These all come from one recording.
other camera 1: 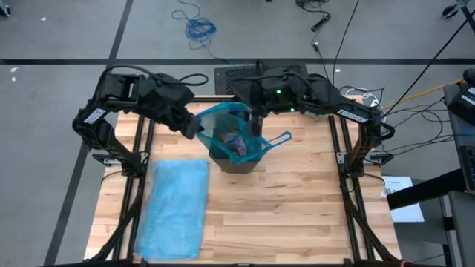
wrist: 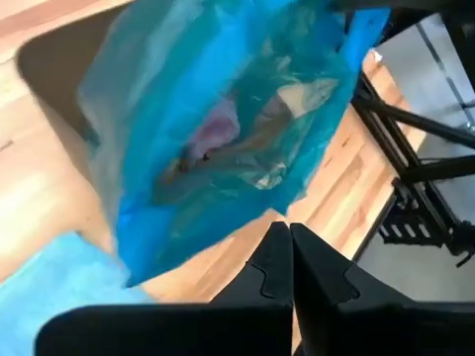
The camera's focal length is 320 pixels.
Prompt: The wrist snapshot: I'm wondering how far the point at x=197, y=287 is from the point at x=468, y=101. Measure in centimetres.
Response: 294.5

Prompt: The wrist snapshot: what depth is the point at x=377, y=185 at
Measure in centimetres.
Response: 72.1

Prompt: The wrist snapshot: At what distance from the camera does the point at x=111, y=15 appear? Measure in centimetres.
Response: 26.5

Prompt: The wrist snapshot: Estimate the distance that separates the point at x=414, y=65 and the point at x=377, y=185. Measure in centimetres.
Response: 197.1

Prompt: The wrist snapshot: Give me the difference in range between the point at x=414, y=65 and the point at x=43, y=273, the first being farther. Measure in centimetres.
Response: 181.3

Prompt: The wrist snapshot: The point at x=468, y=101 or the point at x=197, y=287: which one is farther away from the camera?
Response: point at x=468, y=101

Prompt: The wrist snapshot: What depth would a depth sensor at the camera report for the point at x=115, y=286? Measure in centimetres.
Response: 45.0

